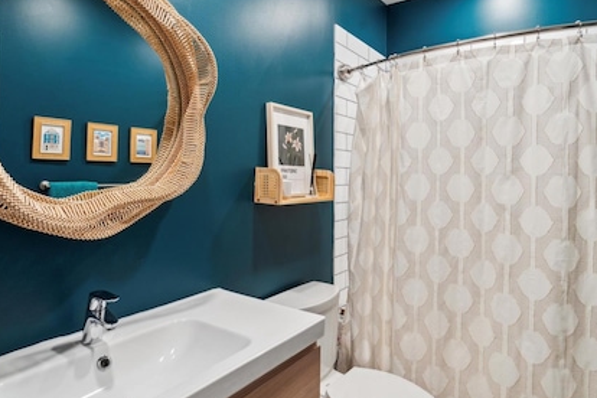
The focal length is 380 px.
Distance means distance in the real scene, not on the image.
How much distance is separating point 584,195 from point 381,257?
842 mm

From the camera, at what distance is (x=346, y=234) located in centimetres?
218

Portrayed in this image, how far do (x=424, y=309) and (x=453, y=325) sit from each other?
0.13 meters

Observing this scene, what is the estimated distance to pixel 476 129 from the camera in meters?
1.52

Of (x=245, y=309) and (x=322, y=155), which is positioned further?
(x=322, y=155)

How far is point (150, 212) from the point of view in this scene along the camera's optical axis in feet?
3.80

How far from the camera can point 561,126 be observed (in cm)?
136

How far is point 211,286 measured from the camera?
1.38 m

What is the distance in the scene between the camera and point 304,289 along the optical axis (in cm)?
175

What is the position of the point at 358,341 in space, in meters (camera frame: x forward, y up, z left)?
(1.90, -0.69, -0.30)

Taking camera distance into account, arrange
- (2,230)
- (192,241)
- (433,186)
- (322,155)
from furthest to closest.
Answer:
1. (322,155)
2. (433,186)
3. (192,241)
4. (2,230)

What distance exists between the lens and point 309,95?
6.00 feet

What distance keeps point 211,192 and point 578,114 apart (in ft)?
4.50

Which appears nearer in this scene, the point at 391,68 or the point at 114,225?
the point at 114,225

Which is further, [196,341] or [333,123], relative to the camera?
[333,123]

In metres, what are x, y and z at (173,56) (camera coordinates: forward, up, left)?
(1.15, 0.44, 0.39)

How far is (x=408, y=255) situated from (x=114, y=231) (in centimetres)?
122

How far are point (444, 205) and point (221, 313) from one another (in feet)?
3.34

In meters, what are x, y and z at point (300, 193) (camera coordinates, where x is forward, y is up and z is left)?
(1.72, 0.03, -0.01)

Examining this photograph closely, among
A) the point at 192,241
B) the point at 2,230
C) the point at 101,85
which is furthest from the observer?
the point at 192,241

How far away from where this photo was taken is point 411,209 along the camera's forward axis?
1692 millimetres

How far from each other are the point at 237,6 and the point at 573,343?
178 cm

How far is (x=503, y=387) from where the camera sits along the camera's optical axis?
1.52 metres
